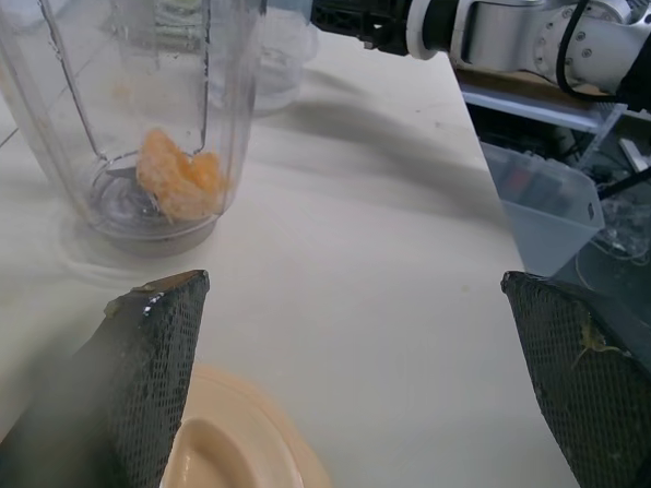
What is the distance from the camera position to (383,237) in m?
0.300

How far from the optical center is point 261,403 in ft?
0.583

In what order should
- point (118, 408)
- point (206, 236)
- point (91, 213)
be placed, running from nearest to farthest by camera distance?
1. point (118, 408)
2. point (91, 213)
3. point (206, 236)

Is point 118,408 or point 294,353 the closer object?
point 118,408

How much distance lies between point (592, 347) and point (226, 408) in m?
0.140

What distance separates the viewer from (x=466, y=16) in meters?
0.334

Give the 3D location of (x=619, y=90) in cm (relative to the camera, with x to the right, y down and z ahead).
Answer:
(20.6, -10.8, 30.6)

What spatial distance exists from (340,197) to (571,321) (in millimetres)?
256

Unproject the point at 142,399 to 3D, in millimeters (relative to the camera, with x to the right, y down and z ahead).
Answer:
(-27, 23, 63)

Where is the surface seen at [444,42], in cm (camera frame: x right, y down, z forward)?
(9.6, -16.5, 35.5)

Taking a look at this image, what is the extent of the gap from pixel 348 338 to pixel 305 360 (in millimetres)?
29

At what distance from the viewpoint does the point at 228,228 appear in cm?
28.1

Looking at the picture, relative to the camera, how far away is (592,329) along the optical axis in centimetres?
6.8

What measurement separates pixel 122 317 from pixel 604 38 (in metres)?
0.354

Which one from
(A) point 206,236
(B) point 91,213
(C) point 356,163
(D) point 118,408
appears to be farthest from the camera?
(C) point 356,163

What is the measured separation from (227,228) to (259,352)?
0.308 feet

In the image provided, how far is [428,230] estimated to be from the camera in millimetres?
314

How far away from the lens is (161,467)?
70 mm

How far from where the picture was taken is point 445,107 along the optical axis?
0.471 metres

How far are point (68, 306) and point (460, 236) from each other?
0.253 metres

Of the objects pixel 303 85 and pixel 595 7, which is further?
pixel 303 85

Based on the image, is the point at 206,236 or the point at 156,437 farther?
the point at 206,236

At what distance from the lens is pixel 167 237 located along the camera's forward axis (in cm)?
22.9
